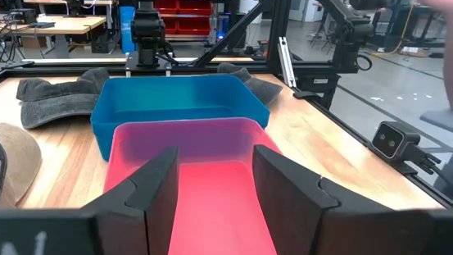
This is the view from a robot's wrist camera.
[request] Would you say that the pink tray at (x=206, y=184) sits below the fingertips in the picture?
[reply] Yes.
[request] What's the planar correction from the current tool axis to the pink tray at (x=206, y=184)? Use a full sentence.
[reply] The in-plane displacement from the gripper axis to the pink tray at (x=206, y=184) amounts to 0.3 inches right and 5.9 inches down.
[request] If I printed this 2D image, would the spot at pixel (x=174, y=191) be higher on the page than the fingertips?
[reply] No.
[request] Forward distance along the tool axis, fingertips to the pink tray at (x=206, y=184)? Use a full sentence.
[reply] Moving straight along its axis, the tool tip reaches the level of the pink tray at (x=206, y=184) after 7.7 inches.
